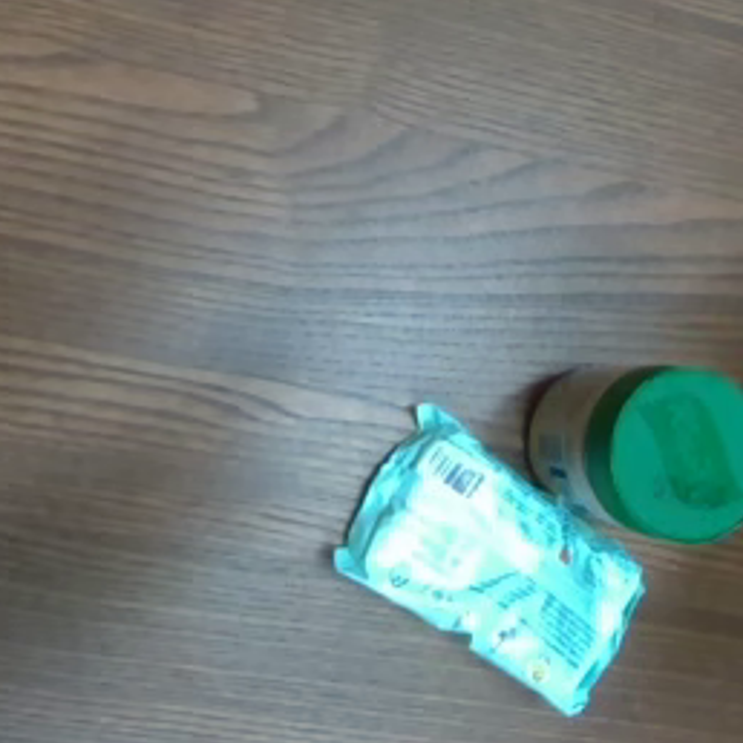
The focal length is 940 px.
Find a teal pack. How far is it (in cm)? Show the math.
Pixel: (470, 551)
Edge pixels: (375, 481), (622, 636)
Apparent size = √((622 - 375)² + (636 - 481)²) = 292 px
Actual size ≈ 12.1 cm
Distance from the camera = focal length · actual size / apparent size = 940 · 12.1 / 292 = 39.0 cm
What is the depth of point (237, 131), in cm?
40.9
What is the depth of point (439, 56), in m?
0.43
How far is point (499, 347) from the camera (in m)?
0.42
